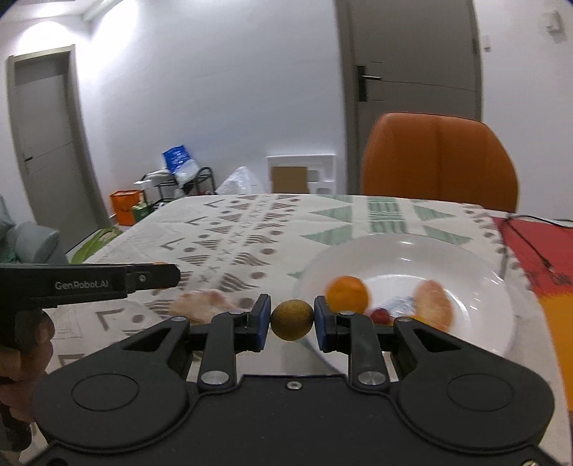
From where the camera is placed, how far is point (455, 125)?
2.042ft

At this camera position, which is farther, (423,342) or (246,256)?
(246,256)

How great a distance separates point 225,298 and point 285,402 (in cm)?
22.5

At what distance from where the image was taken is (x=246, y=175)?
1.70 m

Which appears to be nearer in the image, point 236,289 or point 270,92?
point 236,289

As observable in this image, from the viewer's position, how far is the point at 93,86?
1.76 meters

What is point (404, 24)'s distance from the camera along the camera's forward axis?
110.4 centimetres

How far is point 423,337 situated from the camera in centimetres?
7.6

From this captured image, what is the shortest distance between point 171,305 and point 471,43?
1.88 m

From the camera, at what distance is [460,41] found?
103.8 cm

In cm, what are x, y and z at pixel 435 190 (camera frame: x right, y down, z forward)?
(39.5, -13.0, 67.0)

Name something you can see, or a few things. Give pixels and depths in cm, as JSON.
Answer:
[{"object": "greenish-brown fruit", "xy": [292, 319], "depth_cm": 11.9}, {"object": "white plate", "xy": [484, 272], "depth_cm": 22.4}]

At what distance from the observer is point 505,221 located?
1.229ft

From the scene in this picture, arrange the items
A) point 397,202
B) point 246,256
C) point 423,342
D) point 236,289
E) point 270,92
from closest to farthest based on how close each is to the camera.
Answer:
1. point 423,342
2. point 236,289
3. point 246,256
4. point 397,202
5. point 270,92

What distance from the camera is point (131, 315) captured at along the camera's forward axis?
265mm

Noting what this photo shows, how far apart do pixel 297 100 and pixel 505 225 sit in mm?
1482

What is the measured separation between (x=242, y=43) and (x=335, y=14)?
24.76 inches

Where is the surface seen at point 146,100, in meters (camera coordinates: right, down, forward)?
(-1.217, -1.120, 1.752)
